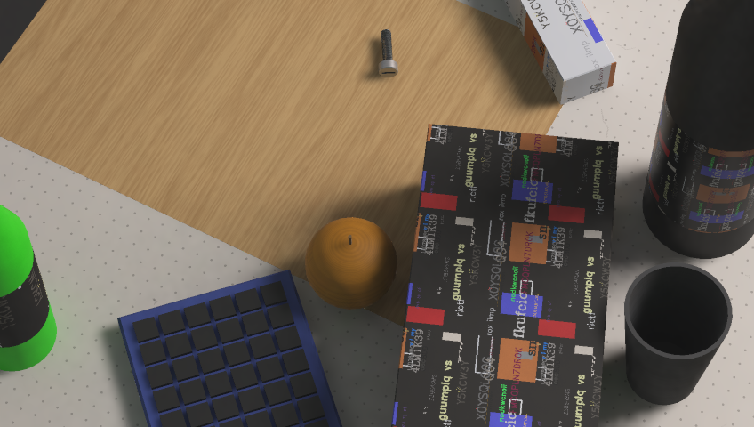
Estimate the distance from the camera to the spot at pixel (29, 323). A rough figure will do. 148 cm.
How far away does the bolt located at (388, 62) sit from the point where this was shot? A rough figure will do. 164 cm.
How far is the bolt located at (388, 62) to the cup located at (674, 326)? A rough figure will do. 31 cm.
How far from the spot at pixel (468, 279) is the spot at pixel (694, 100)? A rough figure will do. 20 cm.
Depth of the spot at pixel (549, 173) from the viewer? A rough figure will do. 151 cm.
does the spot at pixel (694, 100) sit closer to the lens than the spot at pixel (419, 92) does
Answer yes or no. Yes.
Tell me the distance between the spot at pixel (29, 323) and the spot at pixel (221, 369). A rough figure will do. 14 cm.
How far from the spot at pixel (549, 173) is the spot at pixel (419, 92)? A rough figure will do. 17 cm.
